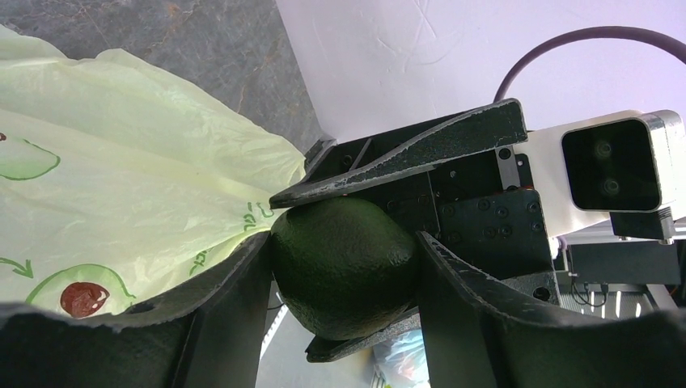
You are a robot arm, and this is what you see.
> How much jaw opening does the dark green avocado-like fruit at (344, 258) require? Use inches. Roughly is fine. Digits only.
2
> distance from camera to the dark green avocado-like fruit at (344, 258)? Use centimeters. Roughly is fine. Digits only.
12
